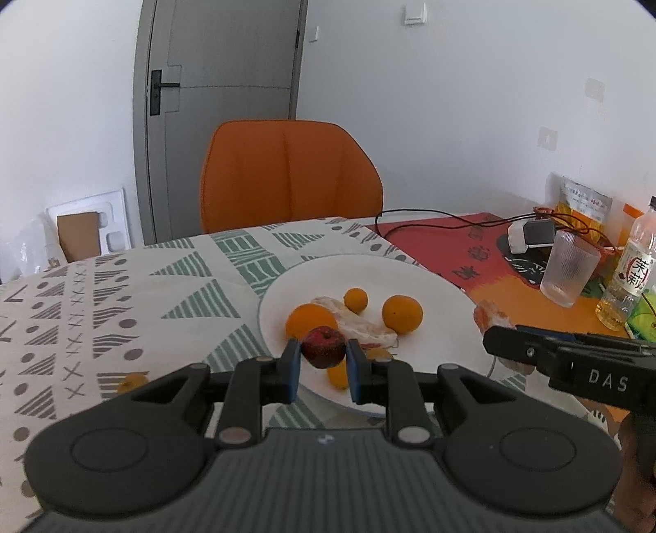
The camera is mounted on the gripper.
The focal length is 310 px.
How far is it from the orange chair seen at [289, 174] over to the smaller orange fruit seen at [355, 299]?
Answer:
roughly 0.531 m
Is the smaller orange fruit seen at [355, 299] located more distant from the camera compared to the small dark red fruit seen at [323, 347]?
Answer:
yes
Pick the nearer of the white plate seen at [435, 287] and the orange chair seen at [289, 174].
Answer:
The white plate, by the look of it.
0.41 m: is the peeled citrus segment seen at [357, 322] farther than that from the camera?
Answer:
no
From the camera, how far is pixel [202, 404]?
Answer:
0.079 m from the camera.
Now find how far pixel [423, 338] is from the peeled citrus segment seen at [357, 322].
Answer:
0.068 m or so.
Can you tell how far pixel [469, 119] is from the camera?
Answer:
0.742 m.
